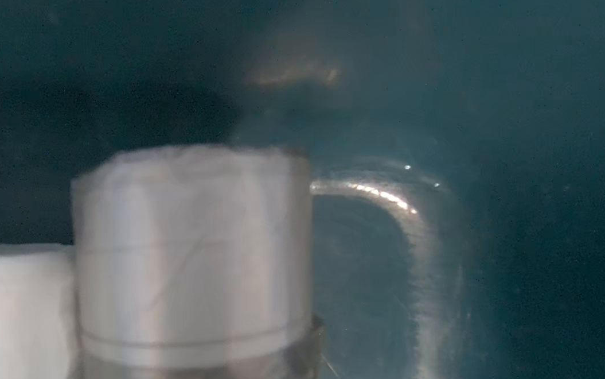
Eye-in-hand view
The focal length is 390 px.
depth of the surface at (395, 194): 115 millimeters
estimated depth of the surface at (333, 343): 118 millimeters
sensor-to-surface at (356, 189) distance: 116 millimeters
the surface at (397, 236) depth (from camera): 120 millimeters
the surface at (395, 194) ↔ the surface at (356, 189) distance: 10 millimeters
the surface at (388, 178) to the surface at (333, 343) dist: 47 millimeters
